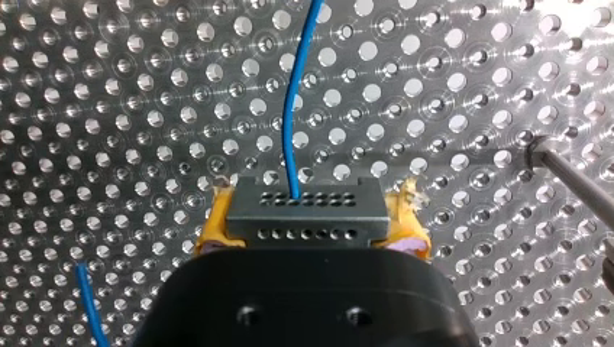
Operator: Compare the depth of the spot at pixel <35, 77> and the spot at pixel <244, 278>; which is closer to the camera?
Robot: the spot at pixel <244, 278>
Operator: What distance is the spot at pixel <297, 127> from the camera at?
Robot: about 0.231 meters
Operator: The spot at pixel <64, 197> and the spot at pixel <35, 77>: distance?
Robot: about 0.074 meters
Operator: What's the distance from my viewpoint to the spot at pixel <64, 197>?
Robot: about 0.274 meters
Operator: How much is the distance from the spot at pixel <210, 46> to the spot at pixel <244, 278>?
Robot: about 0.176 meters
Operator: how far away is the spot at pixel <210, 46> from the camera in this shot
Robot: about 0.225 meters
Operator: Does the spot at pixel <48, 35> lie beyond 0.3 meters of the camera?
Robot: no
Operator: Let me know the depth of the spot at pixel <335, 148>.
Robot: about 0.231 meters
